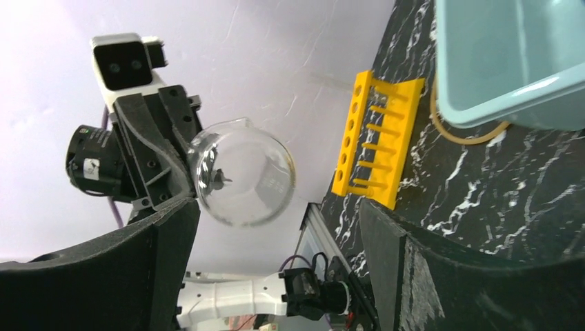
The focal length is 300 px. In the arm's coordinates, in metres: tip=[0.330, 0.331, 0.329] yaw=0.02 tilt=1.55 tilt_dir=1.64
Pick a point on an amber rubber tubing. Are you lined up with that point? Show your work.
Amber rubber tubing: pixel (482, 139)
Going straight down, the gripper lands at: (277, 203)
Offset right in the image ~ -0.054 m (as if seen from straight overhead; perspective puts the point's pixel right of the landing spot)
Offset up in the image ~ 0.183 m
Image right, in the arm's axes = (cos(yaw), sin(yaw)) = (cos(0.02), sin(0.02)) = (1.000, 0.020)
Image up, in the arm's axes = (-sin(yaw), cos(yaw)) = (-0.020, 1.000)
Move = offset right * image right + offset up * image up = -0.054 * (1.000, 0.020) + 0.183 * (-0.020, 1.000) = (-0.058, 0.182) m
Target = tip + move = (0.330, 0.331) + (-0.058, 0.182) = (0.272, 0.513) m
Distance to move = sqrt((-0.058)**2 + 0.182**2) = 0.191 m
Lined up (within 0.02 m)? 0.191 >= 0.02, so no
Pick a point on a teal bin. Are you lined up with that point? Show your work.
Teal bin: pixel (510, 41)
Going straight down, the gripper lands at: (277, 203)
Offset right in the image ~ 0.047 m
Offset up in the image ~ 0.222 m
Image right, in the arm's axes = (cos(yaw), sin(yaw)) = (cos(0.02), sin(0.02)) = (1.000, 0.020)
Image up, in the arm's axes = (-sin(yaw), cos(yaw)) = (-0.020, 1.000)
Move = offset right * image right + offset up * image up = 0.047 * (1.000, 0.020) + 0.222 * (-0.020, 1.000) = (0.043, 0.223) m
Target = tip + move = (0.330, 0.331) + (0.043, 0.223) = (0.373, 0.554) m
Distance to move = sqrt(0.043**2 + 0.223**2) = 0.227 m
Lined up (within 0.02 m)? 0.227 >= 0.02, so no
